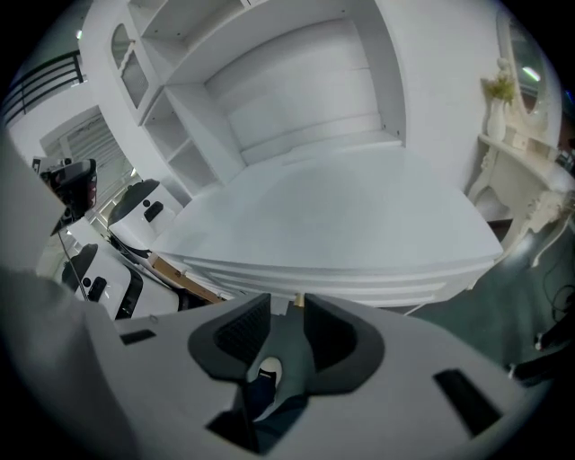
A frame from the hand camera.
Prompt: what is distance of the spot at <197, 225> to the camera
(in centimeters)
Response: 37.5 centimeters

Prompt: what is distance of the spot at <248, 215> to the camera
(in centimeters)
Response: 29.6 centimeters

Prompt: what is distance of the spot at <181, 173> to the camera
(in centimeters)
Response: 58.3 centimeters

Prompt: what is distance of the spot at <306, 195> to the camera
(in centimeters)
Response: 26.6 centimeters

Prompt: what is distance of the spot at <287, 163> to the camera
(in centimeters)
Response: 44.8 centimeters

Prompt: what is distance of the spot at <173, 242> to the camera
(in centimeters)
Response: 37.1 centimeters

